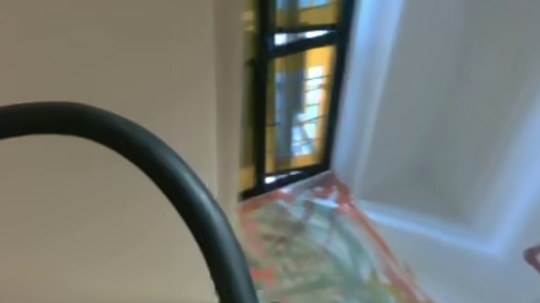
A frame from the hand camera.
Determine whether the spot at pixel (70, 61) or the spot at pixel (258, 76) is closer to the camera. the spot at pixel (70, 61)
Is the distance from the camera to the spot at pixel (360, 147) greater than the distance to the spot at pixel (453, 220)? yes
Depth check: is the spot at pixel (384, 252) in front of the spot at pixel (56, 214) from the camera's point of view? no
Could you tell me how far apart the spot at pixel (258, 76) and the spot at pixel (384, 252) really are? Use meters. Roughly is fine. 1.4 m
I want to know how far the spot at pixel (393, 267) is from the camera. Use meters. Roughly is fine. 3.0 m
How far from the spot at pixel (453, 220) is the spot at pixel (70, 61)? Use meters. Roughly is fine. 2.6 m
